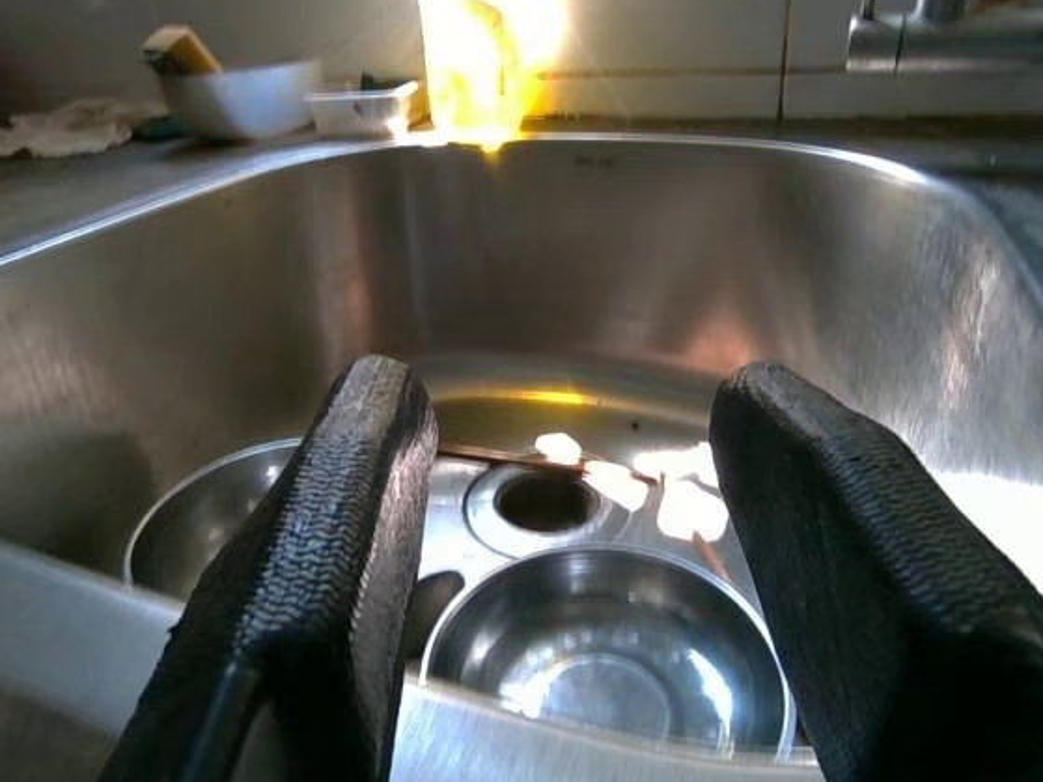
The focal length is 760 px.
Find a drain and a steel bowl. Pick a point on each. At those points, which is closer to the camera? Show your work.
Drain: pixel (538, 501), depth ≈ 51.4 cm
Steel bowl: pixel (609, 637), depth ≈ 38.4 cm
Compare the depths: 38.4 < 51.4
Answer: steel bowl
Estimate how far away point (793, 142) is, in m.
0.486
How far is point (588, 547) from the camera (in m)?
0.417
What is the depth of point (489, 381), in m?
0.610
